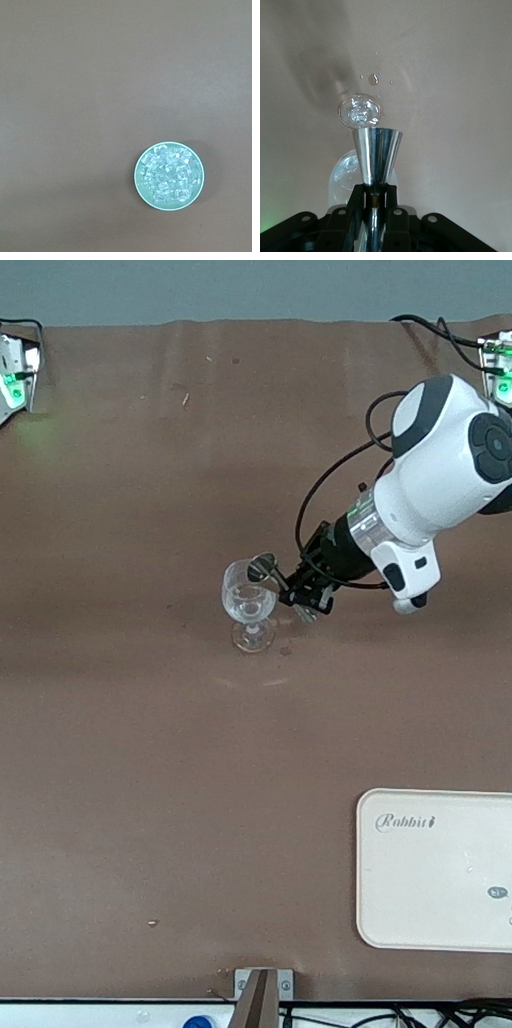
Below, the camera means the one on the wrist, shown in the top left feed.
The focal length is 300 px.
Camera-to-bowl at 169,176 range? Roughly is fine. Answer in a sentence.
The camera sees the bowl at 169,176 at a depth of 0.59 m.

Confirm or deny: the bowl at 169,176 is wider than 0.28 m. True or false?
False

